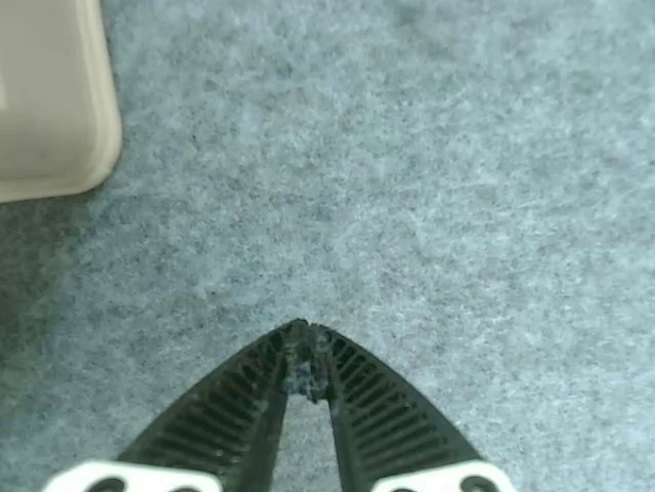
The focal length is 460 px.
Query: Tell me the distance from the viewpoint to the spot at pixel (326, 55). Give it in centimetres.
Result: 13.3 cm from the camera.
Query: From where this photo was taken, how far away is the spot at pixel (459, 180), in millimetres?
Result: 134 mm from the camera.
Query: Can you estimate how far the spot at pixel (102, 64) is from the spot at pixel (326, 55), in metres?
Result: approx 0.065 m
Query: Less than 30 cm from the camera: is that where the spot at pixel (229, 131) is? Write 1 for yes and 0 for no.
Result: 1
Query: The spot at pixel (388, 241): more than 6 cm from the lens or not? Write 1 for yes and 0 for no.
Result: 1
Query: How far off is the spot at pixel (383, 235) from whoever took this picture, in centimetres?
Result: About 13.7 cm.
